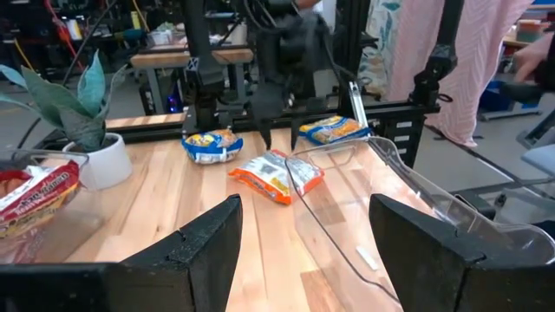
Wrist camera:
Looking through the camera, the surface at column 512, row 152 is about 2424 mm away.
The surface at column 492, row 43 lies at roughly 2060 mm from the camera.
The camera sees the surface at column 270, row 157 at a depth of 559 mm.
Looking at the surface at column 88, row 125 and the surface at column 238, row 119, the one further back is the surface at column 238, row 119.
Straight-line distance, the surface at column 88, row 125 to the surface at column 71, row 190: 148 mm.
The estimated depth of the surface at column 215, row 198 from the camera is 510 mm.
